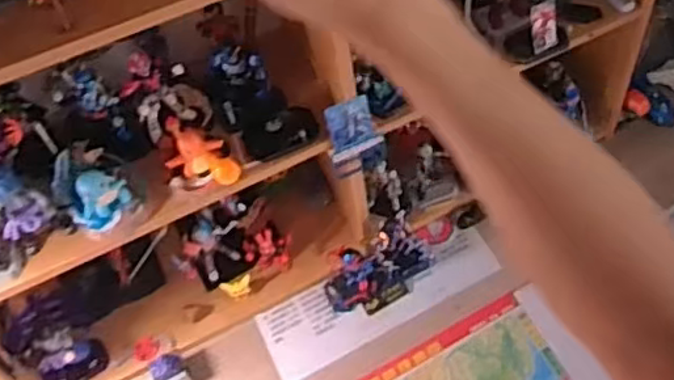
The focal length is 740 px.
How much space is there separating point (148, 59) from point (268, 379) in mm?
410

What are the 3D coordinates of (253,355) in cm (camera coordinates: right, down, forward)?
(-9.5, 19.1, 92.2)

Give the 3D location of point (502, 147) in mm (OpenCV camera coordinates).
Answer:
(82, -21, 358)

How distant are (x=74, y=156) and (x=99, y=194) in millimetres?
60

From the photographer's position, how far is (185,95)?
75.3cm

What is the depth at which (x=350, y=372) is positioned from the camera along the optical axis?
2.949 feet

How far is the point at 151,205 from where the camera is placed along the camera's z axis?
0.72 meters

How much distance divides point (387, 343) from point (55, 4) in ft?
1.84

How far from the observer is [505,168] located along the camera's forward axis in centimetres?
36.4

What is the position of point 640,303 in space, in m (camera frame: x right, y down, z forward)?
(0.146, 0.054, 0.354)

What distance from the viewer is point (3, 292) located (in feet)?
2.26

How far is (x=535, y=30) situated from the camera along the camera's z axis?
2.447 ft

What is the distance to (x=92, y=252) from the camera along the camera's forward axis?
2.329ft

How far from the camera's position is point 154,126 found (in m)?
0.74

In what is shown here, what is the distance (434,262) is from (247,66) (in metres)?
0.38

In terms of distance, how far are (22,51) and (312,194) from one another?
0.52 metres

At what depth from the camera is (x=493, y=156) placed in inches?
14.31
